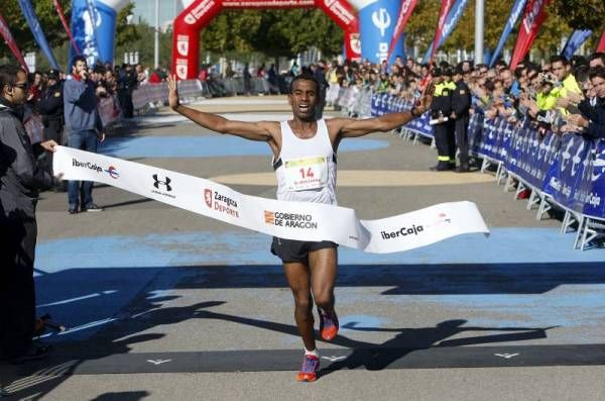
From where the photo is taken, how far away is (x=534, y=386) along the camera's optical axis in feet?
24.6

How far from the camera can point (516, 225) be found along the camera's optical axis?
1526 centimetres

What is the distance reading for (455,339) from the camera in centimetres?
895

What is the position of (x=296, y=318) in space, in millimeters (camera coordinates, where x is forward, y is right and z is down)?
(7891, -35, 736)

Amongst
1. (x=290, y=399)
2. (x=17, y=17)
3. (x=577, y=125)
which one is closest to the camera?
(x=290, y=399)

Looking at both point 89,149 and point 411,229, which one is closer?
point 411,229

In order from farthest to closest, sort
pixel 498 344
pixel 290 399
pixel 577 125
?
1. pixel 577 125
2. pixel 498 344
3. pixel 290 399

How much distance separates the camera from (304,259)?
7961 millimetres

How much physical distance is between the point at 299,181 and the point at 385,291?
10.9 feet

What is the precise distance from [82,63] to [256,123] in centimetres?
838

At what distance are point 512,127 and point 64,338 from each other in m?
11.4

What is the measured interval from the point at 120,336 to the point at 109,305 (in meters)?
1.36

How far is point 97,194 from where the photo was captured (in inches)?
750

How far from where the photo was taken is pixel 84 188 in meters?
16.9

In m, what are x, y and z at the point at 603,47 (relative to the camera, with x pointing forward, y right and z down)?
(21.20, 5.04, -2.55)

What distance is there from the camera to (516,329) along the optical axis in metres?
9.28

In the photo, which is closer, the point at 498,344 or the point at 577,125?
the point at 498,344

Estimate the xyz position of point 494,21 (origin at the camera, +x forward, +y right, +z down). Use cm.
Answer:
(5772, 876, -814)

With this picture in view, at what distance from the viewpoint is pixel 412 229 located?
845 cm

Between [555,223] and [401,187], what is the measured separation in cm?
431

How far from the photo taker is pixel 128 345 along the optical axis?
8.81 metres

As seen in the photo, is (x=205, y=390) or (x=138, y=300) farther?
(x=138, y=300)

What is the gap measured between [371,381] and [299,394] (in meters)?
0.53
